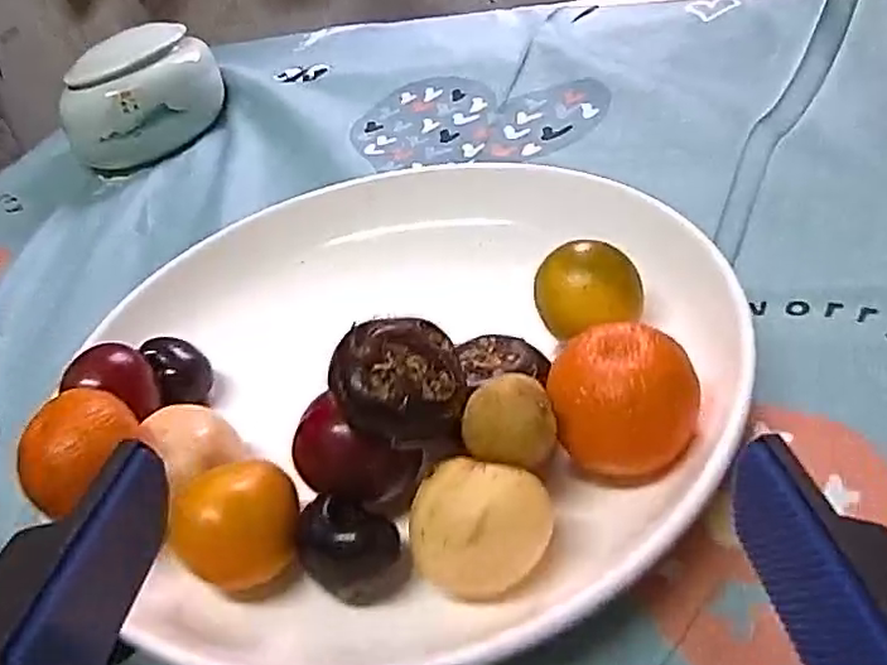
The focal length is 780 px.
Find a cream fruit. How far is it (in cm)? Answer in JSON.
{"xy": [480, 526], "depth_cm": 18.7}
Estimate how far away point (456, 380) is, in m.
0.223
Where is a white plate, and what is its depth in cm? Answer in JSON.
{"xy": [265, 284], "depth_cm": 35.5}
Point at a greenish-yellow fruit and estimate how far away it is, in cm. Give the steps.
Pixel: (587, 287)
Edges: (535, 301), (638, 272)
Span in the image = √((638 - 535)² + (301 - 272)²) = 107 px
Actual span ≈ 3.8 cm
Distance = focal length × actual span / span in the image = 780 × 3.8 / 107 = 27.7 cm
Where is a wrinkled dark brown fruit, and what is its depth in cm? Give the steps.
Pixel: (398, 379)
Edges: (327, 374), (467, 396)
Span in the image = √((467 - 327)² + (396 - 374)²) = 142 px
Actual span ≈ 4.0 cm
Distance = focal length × actual span / span in the image = 780 × 4.0 / 142 = 22.0 cm
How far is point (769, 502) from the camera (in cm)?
9.9
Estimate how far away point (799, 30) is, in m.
0.487
